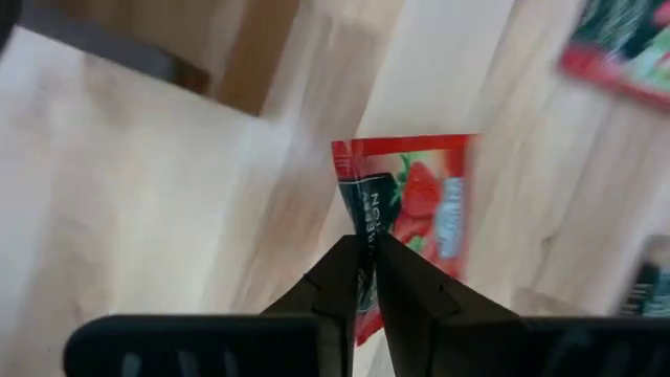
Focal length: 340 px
- Depth reading at point (x=199, y=266)? Measure in millimeters. Number only.
= 162
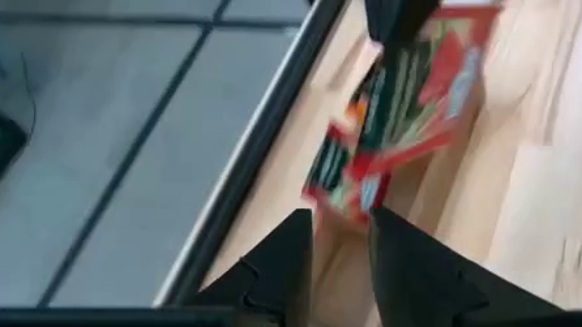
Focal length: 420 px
- Depth reading at point (x=46, y=262)? Measure in millimeters. Number only.
= 1884
